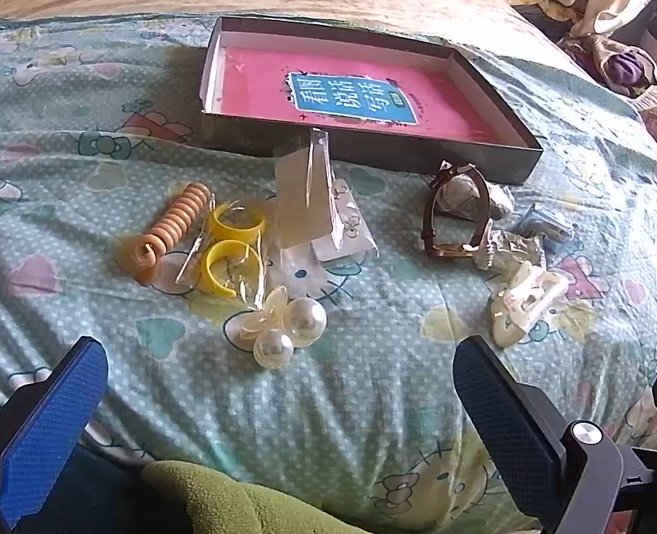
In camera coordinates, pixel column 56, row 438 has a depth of 74 millimeters.
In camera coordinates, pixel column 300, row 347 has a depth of 238 millimeters.
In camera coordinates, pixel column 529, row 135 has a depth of 368 millimeters.
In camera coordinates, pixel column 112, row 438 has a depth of 197 millimeters.
